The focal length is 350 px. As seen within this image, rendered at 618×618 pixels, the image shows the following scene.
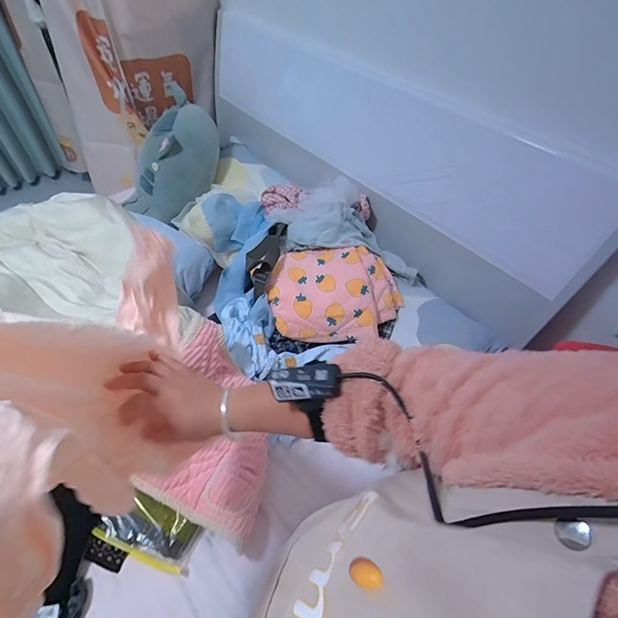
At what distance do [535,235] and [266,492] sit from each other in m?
0.852

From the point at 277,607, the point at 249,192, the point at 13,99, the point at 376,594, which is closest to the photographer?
the point at 376,594

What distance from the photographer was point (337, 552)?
0.254 meters

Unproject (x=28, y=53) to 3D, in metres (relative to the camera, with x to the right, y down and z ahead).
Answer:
(-1.400, -1.276, 1.811)

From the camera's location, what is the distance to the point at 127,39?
1224 mm

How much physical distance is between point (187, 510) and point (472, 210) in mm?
931

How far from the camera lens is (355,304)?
0.874 metres

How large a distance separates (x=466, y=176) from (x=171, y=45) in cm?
117.8

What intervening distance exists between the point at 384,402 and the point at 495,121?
767mm

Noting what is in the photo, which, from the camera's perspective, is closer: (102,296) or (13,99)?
(102,296)

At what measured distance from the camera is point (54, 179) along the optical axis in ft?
7.638

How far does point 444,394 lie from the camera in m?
0.284

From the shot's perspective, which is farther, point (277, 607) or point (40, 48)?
point (40, 48)

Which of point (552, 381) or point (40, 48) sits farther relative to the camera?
point (40, 48)

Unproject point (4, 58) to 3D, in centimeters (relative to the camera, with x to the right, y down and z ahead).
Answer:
(-161.3, -132.7, 192.2)

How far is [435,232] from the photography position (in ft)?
3.188

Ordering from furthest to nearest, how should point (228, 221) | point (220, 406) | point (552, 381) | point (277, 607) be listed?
point (228, 221) → point (220, 406) → point (277, 607) → point (552, 381)

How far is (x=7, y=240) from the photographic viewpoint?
37.51 inches

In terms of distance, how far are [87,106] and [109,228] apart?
0.746m

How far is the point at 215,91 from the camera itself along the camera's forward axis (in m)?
1.502

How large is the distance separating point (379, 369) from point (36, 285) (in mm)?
867

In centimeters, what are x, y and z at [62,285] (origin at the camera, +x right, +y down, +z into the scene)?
(-58.6, -5.6, 84.5)

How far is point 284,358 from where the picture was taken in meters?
0.890
